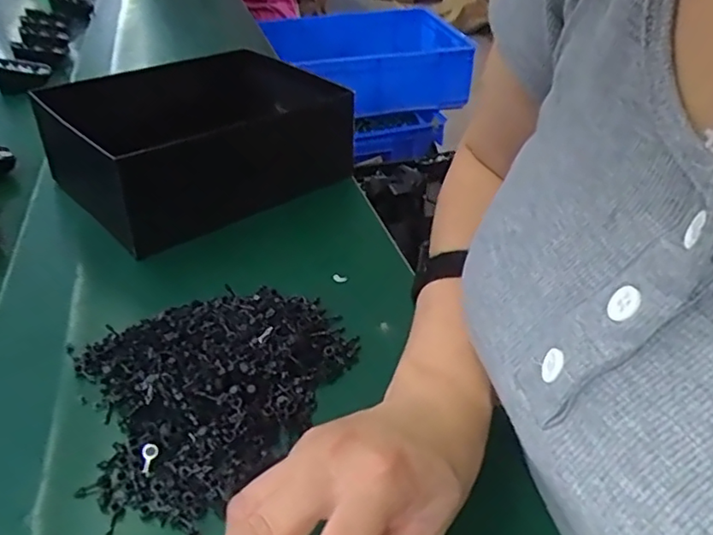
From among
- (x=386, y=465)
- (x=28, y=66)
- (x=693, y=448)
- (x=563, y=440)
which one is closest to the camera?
(x=693, y=448)

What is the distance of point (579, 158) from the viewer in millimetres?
218

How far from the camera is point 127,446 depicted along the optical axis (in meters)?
0.31

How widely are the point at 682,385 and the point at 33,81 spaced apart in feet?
2.71

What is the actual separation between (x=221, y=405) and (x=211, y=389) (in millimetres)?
12

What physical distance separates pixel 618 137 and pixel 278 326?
9.64 inches

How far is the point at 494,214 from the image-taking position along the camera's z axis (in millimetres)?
260

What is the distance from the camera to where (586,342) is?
0.19 metres

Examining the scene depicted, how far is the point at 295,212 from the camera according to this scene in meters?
0.54

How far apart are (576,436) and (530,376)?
26mm

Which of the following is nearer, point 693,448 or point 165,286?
point 693,448

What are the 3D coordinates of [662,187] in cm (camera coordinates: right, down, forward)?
(9.4, -2.5, 18.3)

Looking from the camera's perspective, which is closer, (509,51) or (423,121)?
(509,51)

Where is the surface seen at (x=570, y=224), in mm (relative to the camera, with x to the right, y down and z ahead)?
(77, -15, 214)

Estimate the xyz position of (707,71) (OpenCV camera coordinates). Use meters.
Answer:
(0.103, -0.058, 0.175)

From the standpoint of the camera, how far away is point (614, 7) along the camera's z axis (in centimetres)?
20.6

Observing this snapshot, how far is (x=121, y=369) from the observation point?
1.155 ft

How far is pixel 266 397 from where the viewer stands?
338 mm

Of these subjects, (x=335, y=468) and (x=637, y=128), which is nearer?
(x=637, y=128)

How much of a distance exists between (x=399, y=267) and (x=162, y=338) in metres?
0.25

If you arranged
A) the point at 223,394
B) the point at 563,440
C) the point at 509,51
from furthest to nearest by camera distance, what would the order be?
the point at 223,394 → the point at 509,51 → the point at 563,440

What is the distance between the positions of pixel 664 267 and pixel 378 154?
114.0 cm

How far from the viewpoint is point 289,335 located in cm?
37.7
